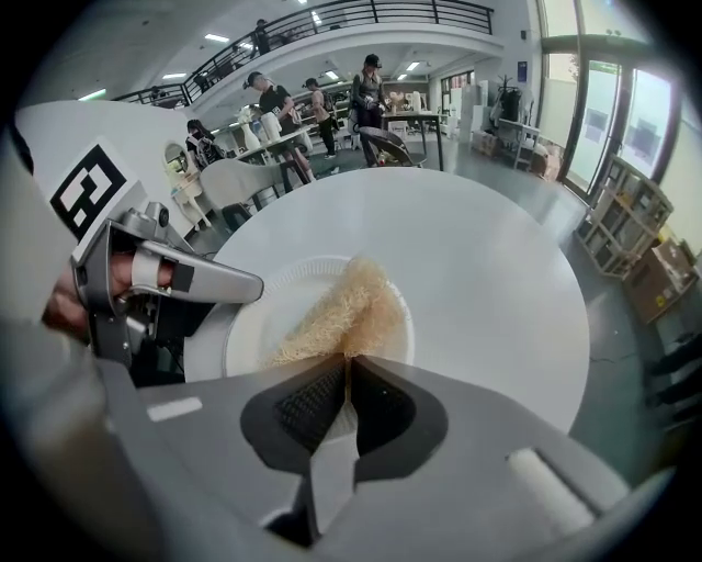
Question: how far pixel (303, 147) from the plate seen at (269, 319)
Report lengths in millimetres.
Answer: approx. 2722 millimetres

Question: Nearer to camera: the plate seen at (269, 319), or the tan loofah-like scrubber seen at (335, 319)?
Answer: the tan loofah-like scrubber

Question: distance camera pixel (207, 180)
Report lengths in millimetres.
Answer: approx. 580 millimetres

Question: For this image, is the camera closer to pixel (303, 147) or not, when compared with pixel (323, 200)?
Answer: no

Question: If I'm looking through this camera, how far away is pixel (327, 345) in millimetres?
Answer: approx. 106 millimetres

Question: How far away does pixel (366, 178) sit from the point where this was shot in millimetres?
Answer: approx. 301 millimetres

Question: Compute the depth of pixel (420, 250) in camera coordinates. Report lengths in millimetres.
Answer: approx. 172 millimetres

Question: Find the distance between pixel (237, 195) and the camera. Report lengths in millimetres.
Answer: approx. 742 millimetres

